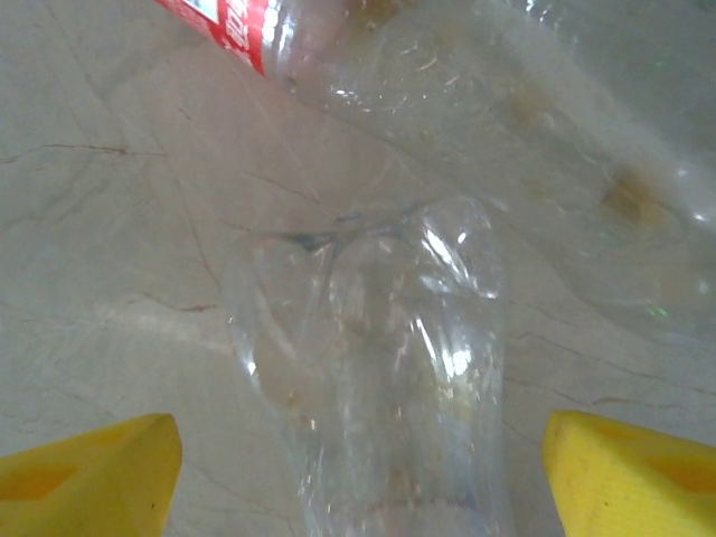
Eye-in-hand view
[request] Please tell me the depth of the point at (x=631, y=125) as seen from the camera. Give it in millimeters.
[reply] The point at (x=631, y=125) appears at a camera distance of 120 millimeters.
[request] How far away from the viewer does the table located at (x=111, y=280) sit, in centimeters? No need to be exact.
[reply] Measured from the camera, the table located at (x=111, y=280) is 14 centimeters away.
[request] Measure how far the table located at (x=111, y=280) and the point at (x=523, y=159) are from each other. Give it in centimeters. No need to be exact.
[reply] The distance of the table located at (x=111, y=280) from the point at (x=523, y=159) is about 13 centimeters.
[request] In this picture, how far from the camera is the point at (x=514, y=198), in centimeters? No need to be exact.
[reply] The depth of the point at (x=514, y=198) is 13 centimeters.
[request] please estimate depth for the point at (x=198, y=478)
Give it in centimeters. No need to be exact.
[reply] The depth of the point at (x=198, y=478) is 16 centimeters.
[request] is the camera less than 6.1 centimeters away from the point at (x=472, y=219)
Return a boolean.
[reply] False
